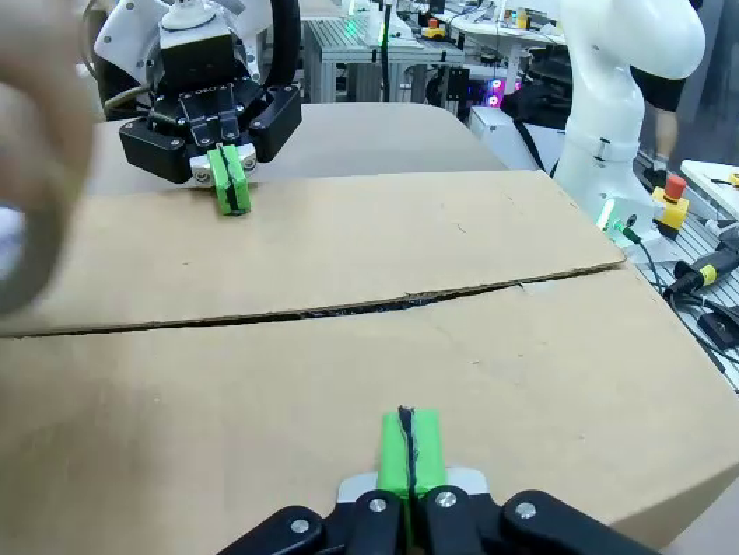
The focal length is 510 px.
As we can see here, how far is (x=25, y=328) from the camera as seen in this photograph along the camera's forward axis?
7.54 inches

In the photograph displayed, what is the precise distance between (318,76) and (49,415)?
2097 mm

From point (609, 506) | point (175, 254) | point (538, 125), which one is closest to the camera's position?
point (609, 506)

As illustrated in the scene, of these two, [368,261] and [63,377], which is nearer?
[63,377]

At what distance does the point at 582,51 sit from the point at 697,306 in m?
0.40

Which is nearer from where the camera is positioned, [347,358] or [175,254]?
[347,358]

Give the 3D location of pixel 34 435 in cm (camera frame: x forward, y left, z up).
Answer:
(14.9, 12.1, -5.6)

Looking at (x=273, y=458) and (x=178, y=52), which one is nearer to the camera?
(x=273, y=458)

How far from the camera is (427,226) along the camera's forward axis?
10.84 inches

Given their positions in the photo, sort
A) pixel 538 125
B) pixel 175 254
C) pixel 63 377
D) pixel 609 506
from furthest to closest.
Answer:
pixel 538 125
pixel 175 254
pixel 63 377
pixel 609 506

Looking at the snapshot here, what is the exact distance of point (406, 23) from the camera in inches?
86.99

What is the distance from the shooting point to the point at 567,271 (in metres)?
0.25

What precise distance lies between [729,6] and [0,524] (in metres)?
3.51

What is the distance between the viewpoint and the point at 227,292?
0.729 ft

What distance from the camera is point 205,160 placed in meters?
0.28

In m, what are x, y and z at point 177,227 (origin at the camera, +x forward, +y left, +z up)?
(0.262, 0.105, 0.028)

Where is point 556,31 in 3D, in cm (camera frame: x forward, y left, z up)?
(202.7, -84.8, 113.1)

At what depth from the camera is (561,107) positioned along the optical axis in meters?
2.03

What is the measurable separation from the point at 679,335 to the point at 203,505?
0.22 m

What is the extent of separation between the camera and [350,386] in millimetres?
185

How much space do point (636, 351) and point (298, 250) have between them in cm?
16.9

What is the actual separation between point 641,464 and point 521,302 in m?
0.10

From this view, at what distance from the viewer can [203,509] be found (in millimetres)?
137
